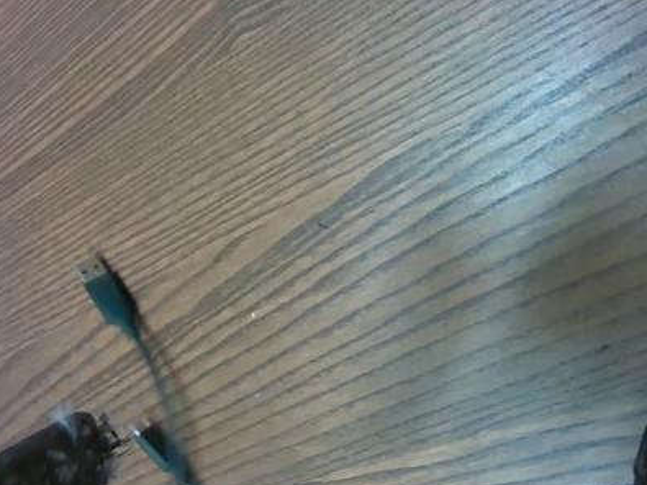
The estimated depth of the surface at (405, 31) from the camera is eight inches.
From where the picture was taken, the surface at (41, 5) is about twelve inches away.
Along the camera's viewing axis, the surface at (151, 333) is eleven inches out.
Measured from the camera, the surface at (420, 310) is nine inches away.
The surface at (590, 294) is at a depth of seven inches.
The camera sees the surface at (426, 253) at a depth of nine inches.
